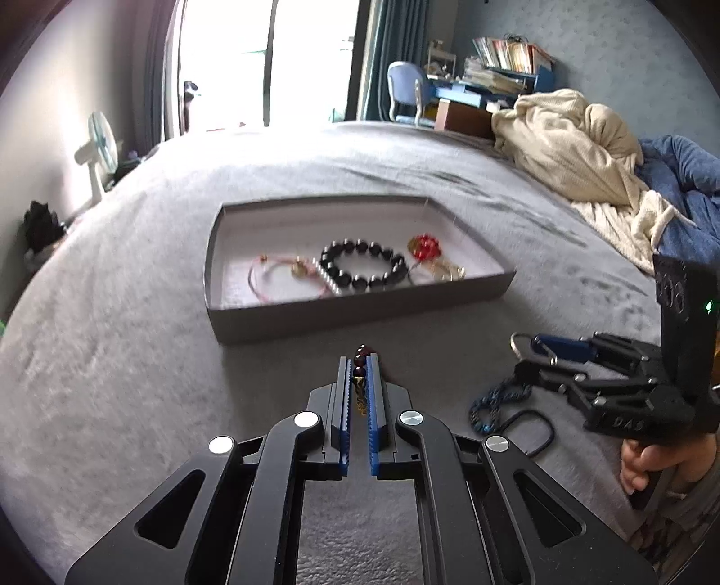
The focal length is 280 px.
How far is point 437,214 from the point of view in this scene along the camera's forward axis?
0.380 meters

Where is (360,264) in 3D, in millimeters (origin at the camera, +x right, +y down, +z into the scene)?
(0, -35, 289)

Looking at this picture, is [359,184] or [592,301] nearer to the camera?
[592,301]

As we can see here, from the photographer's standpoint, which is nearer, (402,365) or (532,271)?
(402,365)

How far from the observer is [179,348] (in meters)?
0.176

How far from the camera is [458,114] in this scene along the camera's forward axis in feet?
3.422

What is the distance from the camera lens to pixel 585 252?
0.455 metres

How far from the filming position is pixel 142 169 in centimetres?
50.5

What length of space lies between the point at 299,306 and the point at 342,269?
0.340ft

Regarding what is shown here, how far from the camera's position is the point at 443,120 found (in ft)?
3.516

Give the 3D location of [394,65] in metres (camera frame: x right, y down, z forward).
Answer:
(0.192, -1.309, 1.149)

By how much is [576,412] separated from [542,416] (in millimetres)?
54

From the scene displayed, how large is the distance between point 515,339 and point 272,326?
0.190 meters

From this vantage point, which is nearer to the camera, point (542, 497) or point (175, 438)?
point (542, 497)

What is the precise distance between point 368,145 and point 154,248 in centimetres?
69.2

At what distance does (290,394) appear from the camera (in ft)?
0.550

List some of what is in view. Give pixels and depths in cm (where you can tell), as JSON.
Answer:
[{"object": "pink cord bracelet", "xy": [279, 279]}, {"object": "cream blanket", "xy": [576, 149], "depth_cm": 66.1}, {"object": "chair", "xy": [410, 90], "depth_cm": 118.6}]

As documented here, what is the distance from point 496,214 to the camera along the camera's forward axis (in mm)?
468
